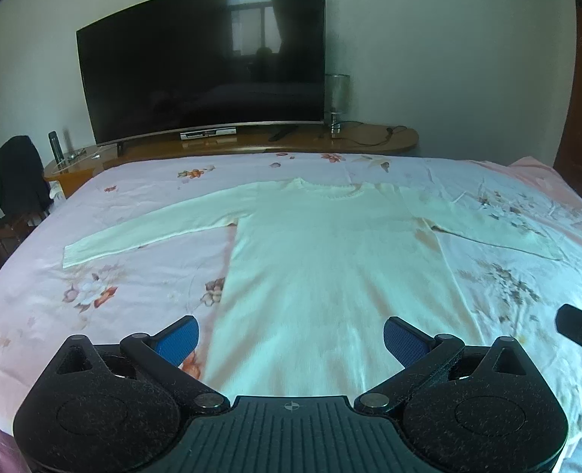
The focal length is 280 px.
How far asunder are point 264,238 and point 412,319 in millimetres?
275

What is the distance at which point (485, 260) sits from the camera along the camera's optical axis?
0.44 m

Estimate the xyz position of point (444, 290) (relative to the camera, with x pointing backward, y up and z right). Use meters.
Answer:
(-0.383, -0.080, 0.234)

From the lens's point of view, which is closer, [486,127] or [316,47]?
[316,47]

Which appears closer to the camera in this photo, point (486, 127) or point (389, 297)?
point (389, 297)

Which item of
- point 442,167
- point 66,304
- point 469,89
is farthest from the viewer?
point 469,89

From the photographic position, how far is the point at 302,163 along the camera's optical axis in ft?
2.50

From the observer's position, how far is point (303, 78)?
1062 mm

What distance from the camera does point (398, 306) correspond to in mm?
364

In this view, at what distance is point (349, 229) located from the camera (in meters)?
0.51

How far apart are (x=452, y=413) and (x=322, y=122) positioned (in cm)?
126.2

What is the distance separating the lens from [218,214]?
55.9 centimetres

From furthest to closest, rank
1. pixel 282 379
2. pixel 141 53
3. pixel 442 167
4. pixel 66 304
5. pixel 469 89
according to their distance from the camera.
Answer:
pixel 469 89, pixel 141 53, pixel 442 167, pixel 66 304, pixel 282 379

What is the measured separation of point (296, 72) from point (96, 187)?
881mm

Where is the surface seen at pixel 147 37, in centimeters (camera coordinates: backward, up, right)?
(-90.6, 89.4, -63.5)

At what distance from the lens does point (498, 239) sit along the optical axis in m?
0.49

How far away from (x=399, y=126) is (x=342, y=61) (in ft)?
1.49

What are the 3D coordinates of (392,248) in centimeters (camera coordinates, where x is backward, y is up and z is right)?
(-46.4, -2.0, 17.3)

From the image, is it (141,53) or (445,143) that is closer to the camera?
(141,53)

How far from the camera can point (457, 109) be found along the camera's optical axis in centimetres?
127.9

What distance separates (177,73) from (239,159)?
2.177ft

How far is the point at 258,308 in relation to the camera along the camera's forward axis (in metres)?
0.37

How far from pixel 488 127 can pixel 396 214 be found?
4.522 ft
